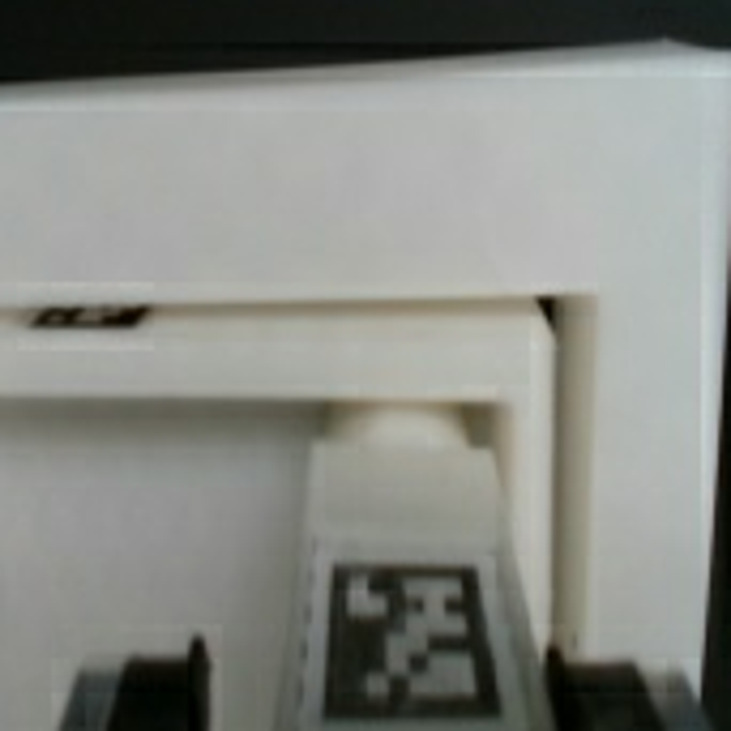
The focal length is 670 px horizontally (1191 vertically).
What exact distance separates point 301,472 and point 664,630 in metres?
0.067

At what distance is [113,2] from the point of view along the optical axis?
0.415 feet

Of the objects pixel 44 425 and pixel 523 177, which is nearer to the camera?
pixel 523 177

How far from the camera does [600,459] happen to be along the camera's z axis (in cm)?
11.0

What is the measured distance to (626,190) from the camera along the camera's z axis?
10.2cm

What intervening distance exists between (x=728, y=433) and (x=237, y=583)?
0.329ft

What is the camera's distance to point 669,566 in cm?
11.3

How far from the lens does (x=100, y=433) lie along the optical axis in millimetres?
138

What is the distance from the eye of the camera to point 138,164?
0.335 ft

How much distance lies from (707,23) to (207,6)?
3.61 inches

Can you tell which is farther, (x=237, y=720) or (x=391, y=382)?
(x=237, y=720)

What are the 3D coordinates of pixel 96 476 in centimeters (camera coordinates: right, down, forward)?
(-5.6, 1.3, 14.0)

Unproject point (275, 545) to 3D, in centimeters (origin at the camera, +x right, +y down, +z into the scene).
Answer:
(-1.9, 2.1, 14.0)

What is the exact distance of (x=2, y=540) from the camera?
143mm

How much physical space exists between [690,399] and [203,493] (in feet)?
0.297

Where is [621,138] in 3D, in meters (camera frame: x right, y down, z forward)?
(0.037, -0.019, 0.101)

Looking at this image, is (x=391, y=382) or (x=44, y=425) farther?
(x=44, y=425)

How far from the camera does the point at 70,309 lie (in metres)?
0.109

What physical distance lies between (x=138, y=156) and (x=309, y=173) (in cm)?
2.6

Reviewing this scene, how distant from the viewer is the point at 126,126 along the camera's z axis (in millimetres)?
101
